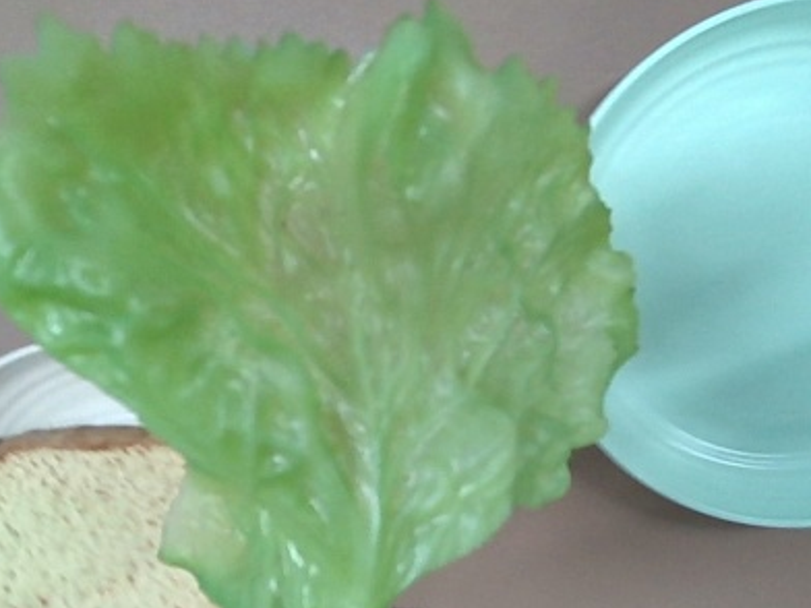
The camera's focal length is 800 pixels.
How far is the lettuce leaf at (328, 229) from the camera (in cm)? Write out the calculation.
Physical size ≈ 7.9 cm
Edges: (145, 422), (482, 69)
Size in the image = sqrt((482 - 145)^2 + (422 - 69)^2) = 488 px
Distance = focal length * physical size / size in the image = 800 * 7.9 / 488 = 13.0 cm
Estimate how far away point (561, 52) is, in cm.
30.9
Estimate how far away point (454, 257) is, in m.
0.131
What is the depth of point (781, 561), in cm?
34.7
